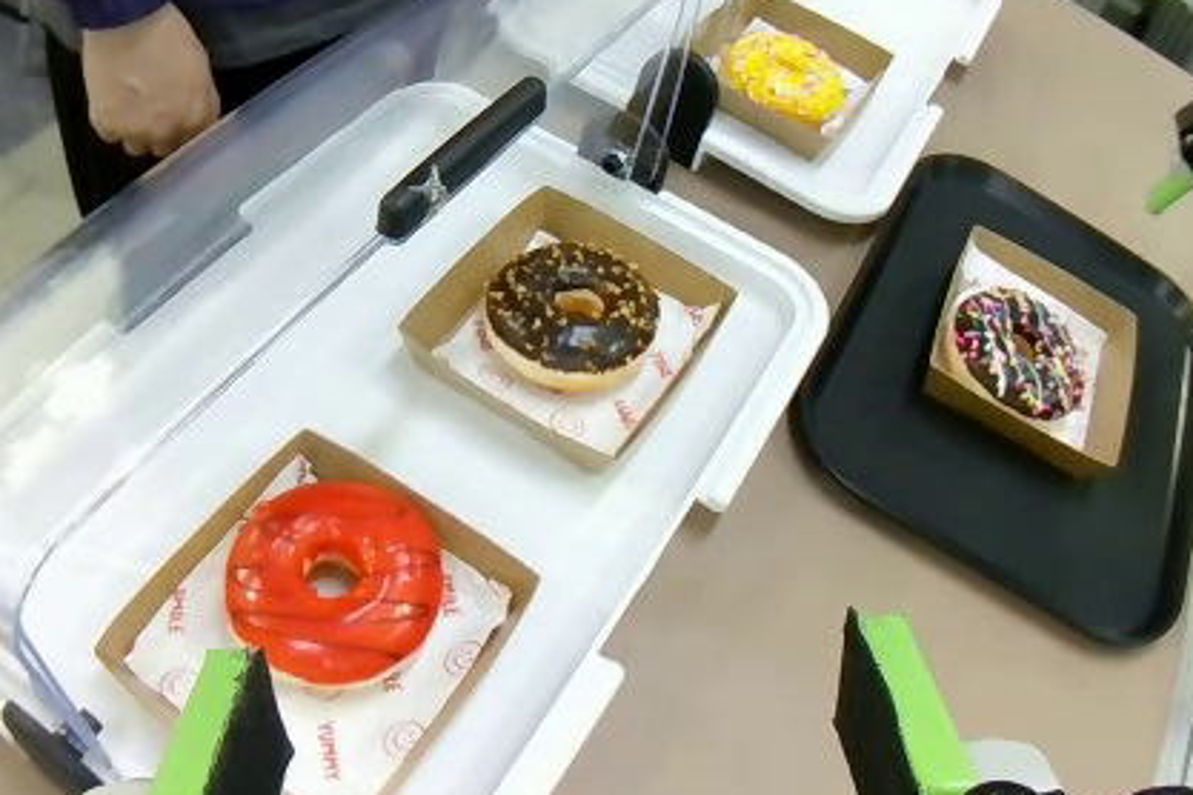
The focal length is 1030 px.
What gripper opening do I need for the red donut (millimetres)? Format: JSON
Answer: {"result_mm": 91}
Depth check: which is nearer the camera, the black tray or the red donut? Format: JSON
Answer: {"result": "red donut"}
